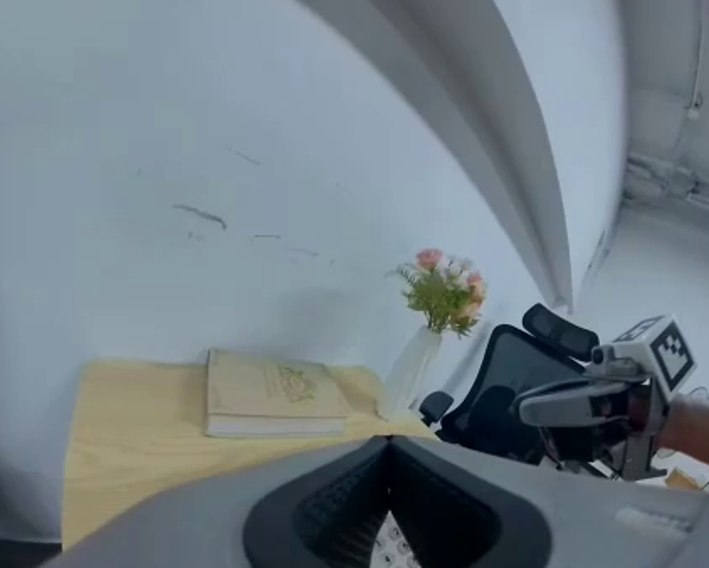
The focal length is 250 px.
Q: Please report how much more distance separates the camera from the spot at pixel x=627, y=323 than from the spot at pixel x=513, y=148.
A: 113.4cm.
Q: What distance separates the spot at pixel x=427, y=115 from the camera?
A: 47.8cm.
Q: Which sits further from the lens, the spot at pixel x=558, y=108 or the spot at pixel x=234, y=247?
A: The spot at pixel x=558, y=108.
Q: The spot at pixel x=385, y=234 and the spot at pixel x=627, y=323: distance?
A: 303.8cm.
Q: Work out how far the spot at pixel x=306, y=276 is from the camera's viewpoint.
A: 47.9cm.
